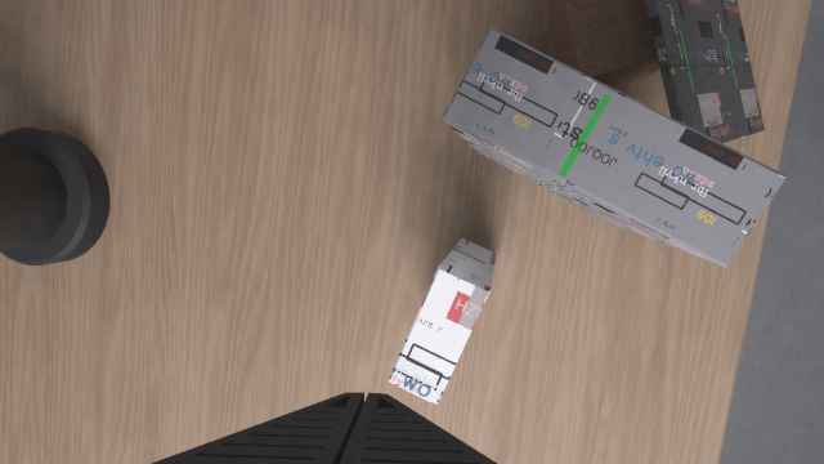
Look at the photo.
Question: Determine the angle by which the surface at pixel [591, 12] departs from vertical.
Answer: 90°

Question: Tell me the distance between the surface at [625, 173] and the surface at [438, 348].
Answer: 104 millimetres

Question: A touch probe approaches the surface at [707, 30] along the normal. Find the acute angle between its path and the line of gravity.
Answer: 53°

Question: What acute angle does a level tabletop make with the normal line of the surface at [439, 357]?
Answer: 90°

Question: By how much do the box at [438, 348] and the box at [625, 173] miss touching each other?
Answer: 46 millimetres

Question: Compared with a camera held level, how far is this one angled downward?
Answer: 79°

